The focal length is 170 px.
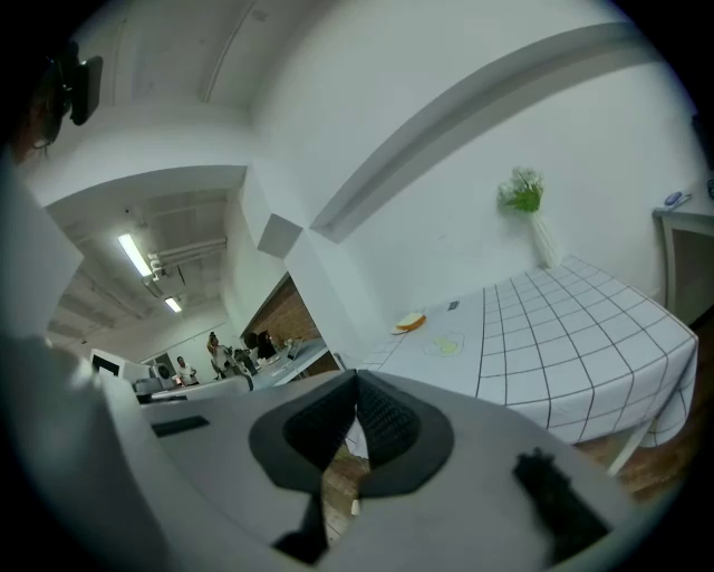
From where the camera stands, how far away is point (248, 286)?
7.531 ft

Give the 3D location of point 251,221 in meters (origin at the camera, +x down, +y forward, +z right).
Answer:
(-0.463, 1.085, -0.788)

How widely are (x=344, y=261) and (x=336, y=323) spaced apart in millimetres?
398

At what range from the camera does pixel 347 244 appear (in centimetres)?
105.0

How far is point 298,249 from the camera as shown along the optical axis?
42.19 inches

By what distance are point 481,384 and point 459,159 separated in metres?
0.793

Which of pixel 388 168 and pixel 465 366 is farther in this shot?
pixel 388 168

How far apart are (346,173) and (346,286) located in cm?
61.5

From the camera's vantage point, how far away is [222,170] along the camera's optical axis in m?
0.869

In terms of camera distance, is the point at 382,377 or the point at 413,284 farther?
the point at 413,284

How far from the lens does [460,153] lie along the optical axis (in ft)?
1.746

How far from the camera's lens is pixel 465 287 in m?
0.703

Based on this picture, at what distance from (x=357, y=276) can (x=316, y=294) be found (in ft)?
0.981

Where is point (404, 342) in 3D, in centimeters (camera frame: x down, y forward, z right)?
(21.7, 59.9, 17.3)

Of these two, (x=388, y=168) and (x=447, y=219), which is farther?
(x=388, y=168)

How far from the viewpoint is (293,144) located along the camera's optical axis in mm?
851

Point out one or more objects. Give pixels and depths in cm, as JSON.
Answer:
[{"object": "bread", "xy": [409, 323], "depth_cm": 67.1}]

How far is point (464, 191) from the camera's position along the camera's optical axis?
581mm
